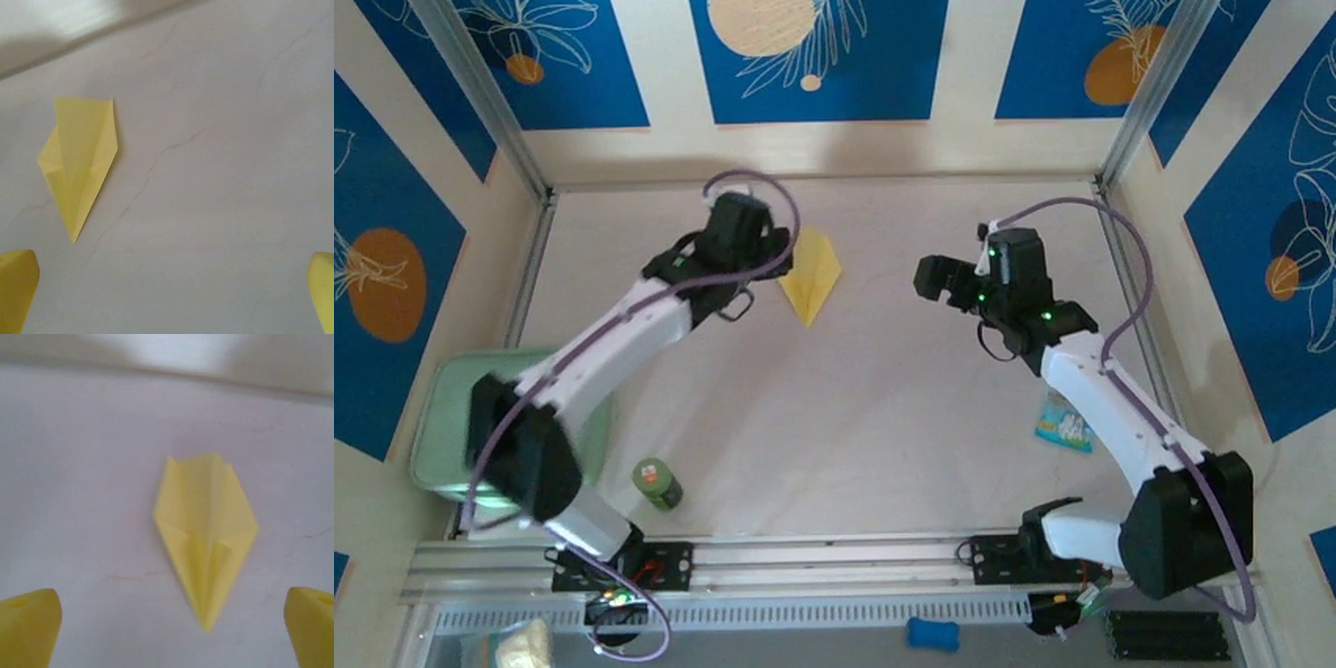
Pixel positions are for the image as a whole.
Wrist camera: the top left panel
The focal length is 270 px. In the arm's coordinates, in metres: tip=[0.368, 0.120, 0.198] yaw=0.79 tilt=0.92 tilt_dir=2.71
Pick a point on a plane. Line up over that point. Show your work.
Plane: pixel (80, 160)
Spot straight below the gripper: (256, 272)
Offset right in the picture: about -0.218 m
Offset up in the picture: about 0.145 m
Picture right, in the arm's axes = (cos(yaw), sin(yaw)) = (cos(0.79), sin(0.79)) = (0.704, 0.710)
Picture up, in the arm's axes = (-sin(yaw), cos(yaw)) = (-0.710, 0.704)
Move = offset right * picture right + offset up * picture up = -0.218 * (0.704, 0.710) + 0.145 * (-0.710, 0.704) = (-0.256, -0.053) m
Goal = tip + move = (0.368, 0.120) + (-0.256, -0.053) = (0.112, 0.067) m
Distance to move = sqrt((-0.256)^2 + (-0.053)^2) = 0.261 m
Lined up before the move (within 0.02 m)? 0.261 >= 0.02, so no
